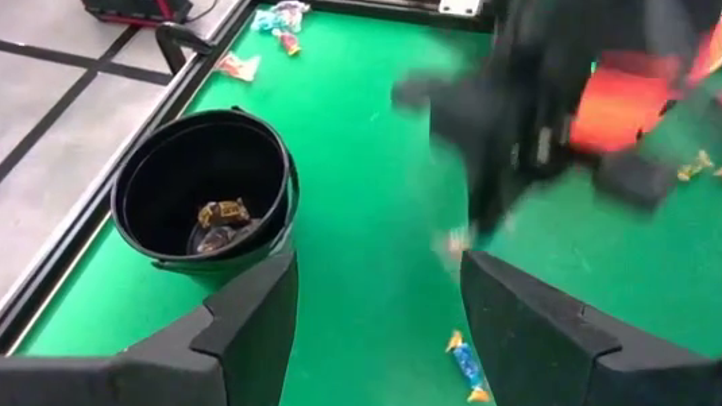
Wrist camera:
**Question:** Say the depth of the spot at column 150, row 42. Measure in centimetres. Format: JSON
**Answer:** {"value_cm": 200.1}

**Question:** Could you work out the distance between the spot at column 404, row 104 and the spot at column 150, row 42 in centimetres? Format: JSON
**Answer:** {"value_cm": 209.2}

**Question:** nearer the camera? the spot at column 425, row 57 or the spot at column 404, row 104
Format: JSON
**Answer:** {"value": "spot at column 404, row 104"}

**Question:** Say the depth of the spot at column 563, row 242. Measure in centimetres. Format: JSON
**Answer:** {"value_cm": 42.1}

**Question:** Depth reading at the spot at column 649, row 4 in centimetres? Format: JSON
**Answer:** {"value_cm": 16.7}

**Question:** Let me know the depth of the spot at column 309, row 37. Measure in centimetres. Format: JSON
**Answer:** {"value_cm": 61.1}

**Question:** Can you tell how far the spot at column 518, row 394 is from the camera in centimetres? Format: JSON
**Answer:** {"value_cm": 8.0}

